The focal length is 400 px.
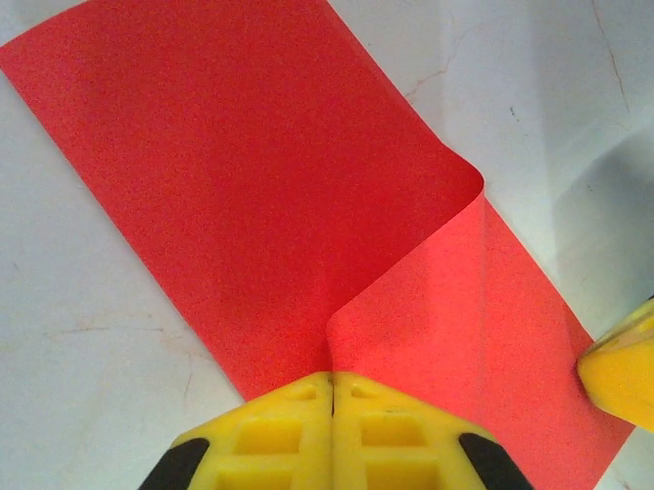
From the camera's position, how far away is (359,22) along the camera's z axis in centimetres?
14.3

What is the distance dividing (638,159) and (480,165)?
3.02 inches

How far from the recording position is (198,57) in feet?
0.40

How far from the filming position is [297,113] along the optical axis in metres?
0.13

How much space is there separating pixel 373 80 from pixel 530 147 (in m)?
0.06

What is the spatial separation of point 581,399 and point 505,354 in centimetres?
3.0

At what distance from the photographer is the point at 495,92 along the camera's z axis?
0.496 feet

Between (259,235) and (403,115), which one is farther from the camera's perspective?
(403,115)

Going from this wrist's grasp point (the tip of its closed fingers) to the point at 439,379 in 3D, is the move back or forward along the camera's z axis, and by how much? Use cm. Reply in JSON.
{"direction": "forward", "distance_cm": 2.3}

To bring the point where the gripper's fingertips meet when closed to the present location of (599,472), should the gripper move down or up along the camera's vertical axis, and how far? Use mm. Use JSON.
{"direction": "down", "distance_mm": 36}

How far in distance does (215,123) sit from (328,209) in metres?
0.04

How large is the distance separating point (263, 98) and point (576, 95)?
129 mm

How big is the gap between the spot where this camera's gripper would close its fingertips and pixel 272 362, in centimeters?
2.1

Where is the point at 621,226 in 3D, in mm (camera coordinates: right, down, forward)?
(112, -7, 151)

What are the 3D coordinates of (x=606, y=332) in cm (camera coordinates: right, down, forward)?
(9.5, 3.0, 13.6)

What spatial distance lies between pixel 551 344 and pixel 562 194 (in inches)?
2.20

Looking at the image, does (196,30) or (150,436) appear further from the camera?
(196,30)

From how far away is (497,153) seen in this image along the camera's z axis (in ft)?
0.47

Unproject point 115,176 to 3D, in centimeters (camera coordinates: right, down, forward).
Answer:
(-5.7, -1.8, 10.8)

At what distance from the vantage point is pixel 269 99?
0.412 feet

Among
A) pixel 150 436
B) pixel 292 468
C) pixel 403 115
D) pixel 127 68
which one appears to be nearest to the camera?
pixel 292 468

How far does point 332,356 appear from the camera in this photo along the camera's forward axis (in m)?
0.11

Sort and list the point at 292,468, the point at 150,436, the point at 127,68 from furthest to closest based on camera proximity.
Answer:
the point at 127,68
the point at 150,436
the point at 292,468

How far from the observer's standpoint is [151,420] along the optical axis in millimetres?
96

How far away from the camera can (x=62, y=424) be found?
9.1cm

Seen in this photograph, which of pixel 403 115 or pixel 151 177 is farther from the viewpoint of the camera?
pixel 403 115

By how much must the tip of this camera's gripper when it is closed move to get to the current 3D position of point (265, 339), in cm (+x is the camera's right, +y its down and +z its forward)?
(-1.8, -1.0, 1.4)
